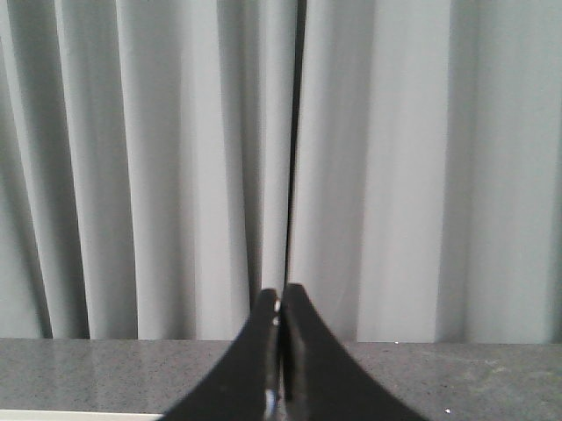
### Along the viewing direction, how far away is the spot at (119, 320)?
about 74.3 cm

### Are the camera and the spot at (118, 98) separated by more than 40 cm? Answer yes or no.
yes

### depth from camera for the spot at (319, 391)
about 6.8 cm

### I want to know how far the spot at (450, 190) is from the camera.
about 64.6 cm

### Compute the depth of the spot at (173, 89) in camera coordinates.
about 67.3 cm

